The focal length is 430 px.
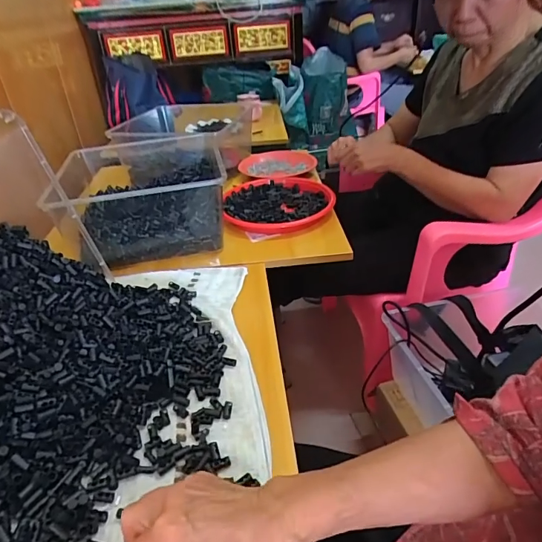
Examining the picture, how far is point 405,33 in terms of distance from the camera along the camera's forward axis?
2.335 m

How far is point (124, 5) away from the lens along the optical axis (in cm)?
193.1

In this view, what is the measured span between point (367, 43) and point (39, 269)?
2110 millimetres

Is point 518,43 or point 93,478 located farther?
point 518,43

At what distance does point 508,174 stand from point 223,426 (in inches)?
26.88

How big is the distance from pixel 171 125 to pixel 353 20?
129.9 centimetres

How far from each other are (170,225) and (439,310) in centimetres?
52.0

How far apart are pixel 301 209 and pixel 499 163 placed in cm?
37.9

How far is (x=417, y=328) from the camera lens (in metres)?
0.851

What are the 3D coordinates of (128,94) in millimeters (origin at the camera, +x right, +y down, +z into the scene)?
(-415, -514, 1235)

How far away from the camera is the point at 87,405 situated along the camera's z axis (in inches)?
18.17

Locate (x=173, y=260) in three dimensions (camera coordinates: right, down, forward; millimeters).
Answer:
(-170, -19, 745)

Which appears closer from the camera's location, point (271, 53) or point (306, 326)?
point (306, 326)

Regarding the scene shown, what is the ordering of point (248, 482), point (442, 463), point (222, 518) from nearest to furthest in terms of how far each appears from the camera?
point (222, 518)
point (442, 463)
point (248, 482)

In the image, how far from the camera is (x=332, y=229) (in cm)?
82.9

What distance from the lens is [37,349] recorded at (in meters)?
0.490

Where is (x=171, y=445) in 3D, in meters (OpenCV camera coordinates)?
(-0.101, 0.179, 0.442)

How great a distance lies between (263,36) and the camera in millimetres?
1989

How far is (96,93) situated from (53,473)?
186.5cm

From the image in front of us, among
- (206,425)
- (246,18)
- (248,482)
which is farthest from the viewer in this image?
(246,18)

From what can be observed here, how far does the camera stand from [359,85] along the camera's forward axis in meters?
2.266

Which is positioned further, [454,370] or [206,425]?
[454,370]

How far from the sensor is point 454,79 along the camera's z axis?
911 mm
